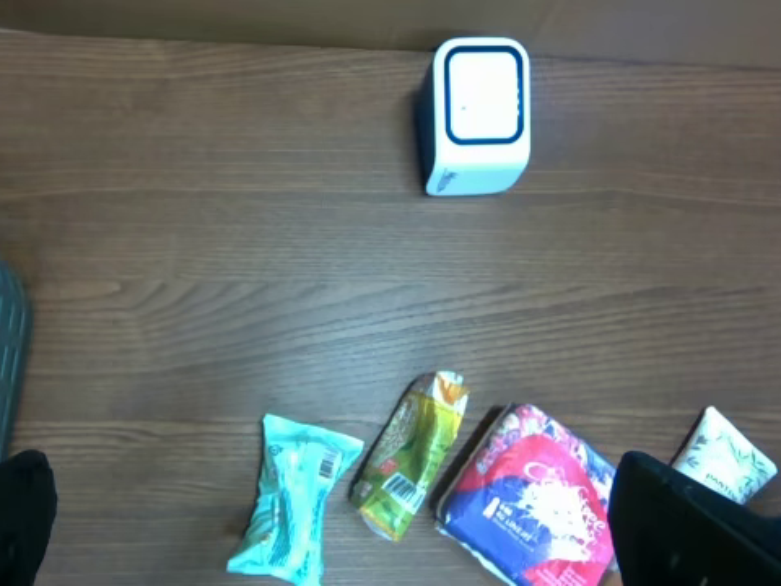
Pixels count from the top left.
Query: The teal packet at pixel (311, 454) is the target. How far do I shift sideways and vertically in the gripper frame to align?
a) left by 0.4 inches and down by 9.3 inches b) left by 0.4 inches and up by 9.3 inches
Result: a
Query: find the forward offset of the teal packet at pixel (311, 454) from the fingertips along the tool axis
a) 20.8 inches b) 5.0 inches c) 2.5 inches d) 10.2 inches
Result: d
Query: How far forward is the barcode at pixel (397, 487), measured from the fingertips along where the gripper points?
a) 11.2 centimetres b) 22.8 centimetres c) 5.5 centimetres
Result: b
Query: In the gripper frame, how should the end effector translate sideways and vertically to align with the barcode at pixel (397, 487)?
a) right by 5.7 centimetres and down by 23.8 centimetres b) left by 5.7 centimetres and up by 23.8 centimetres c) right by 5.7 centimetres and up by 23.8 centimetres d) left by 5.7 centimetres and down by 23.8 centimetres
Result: a
